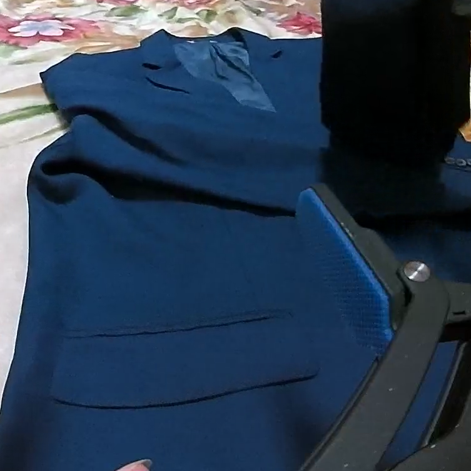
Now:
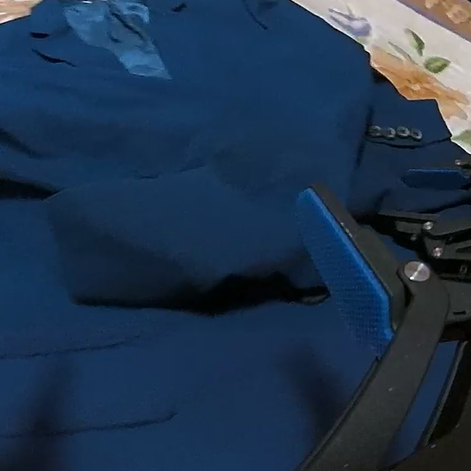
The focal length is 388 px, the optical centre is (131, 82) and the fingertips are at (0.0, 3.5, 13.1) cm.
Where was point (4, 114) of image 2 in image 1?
[142, 125]
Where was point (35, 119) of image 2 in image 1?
[170, 132]
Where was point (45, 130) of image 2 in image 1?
[182, 142]
